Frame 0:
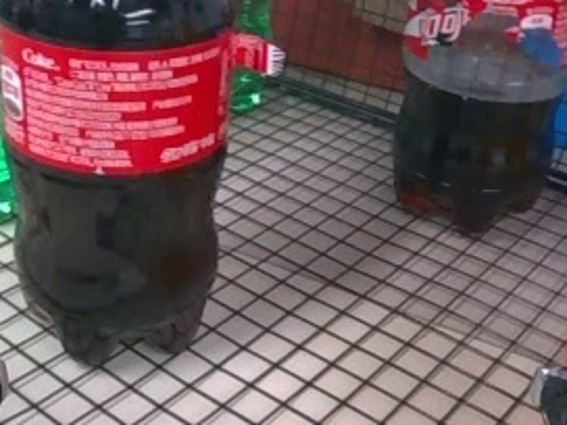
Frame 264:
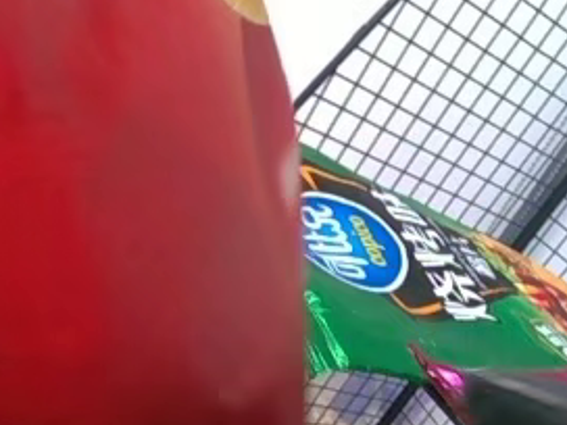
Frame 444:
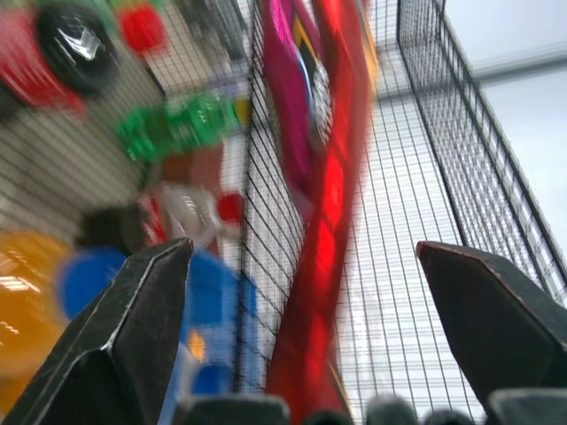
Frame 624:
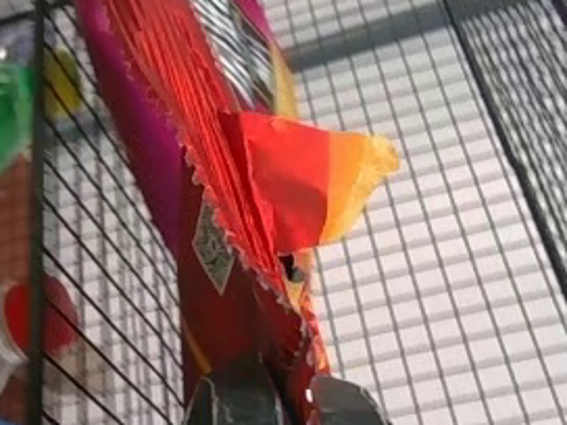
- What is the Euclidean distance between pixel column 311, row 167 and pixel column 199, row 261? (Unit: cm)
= 2.2
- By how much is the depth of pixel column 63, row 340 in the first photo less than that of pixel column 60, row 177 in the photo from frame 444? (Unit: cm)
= 6.9
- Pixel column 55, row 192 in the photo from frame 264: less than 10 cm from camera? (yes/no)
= Yes.
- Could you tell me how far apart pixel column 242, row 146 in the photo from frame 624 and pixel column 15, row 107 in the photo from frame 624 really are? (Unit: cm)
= 31.3
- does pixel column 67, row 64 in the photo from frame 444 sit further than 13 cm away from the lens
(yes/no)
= Yes.
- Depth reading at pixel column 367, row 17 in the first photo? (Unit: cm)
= 43.7
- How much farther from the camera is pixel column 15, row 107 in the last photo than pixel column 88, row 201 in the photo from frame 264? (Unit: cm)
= 34.4
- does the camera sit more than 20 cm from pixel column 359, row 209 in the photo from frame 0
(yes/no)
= Yes.
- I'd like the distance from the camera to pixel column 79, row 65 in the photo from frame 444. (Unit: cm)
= 20.7
